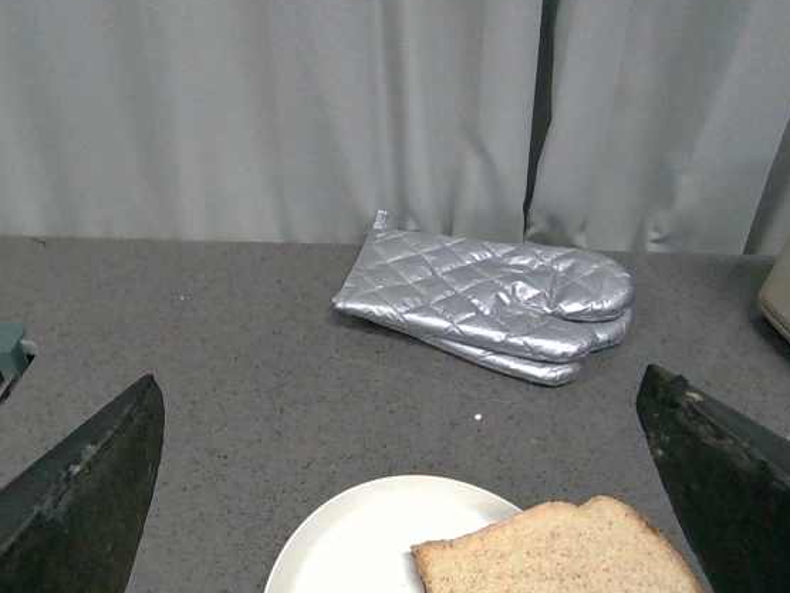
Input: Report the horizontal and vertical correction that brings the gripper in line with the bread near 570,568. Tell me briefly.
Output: Roughly 12 centimeters to the right and 23 centimeters down.
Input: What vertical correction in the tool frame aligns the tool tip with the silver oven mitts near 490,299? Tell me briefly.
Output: Go 20 centimeters down.
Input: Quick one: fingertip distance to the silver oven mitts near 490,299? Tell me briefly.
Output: 43 centimeters from the fingertips.
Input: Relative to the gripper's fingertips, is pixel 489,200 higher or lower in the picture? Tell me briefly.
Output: Pixel 489,200 is higher in the picture.
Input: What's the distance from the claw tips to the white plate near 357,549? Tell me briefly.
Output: Something like 29 centimeters.
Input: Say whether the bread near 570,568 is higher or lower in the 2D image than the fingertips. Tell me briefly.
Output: In the 2D image, the bread near 570,568 appears lower than the fingertips.
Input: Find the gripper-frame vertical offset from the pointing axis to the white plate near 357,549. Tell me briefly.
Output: It's 25 centimeters down.
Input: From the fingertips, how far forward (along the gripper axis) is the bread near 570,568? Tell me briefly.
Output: About 11 centimeters.
